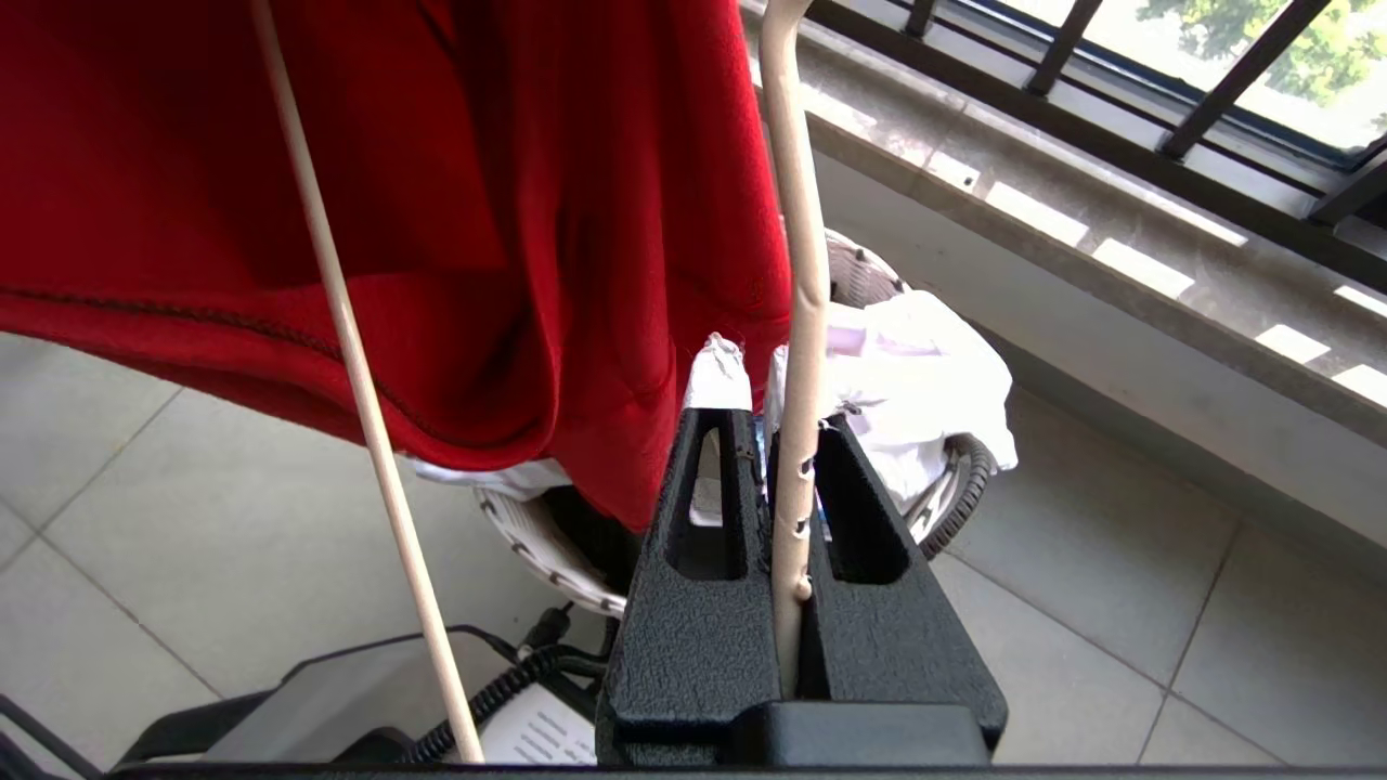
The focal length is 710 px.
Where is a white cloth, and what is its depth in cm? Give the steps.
Location: (917, 377)
Edges: (877, 303), (944, 467)
Apparent span = sqrt((944 - 877)**2 + (467 - 303)**2) = 177 px
Actual span ~ 13.4 cm
Distance = focal length * actual span / apparent span = 710 * 13.4 / 177 = 53.8 cm
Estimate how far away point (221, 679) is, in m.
0.796
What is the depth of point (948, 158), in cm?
68.7
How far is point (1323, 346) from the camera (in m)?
0.607
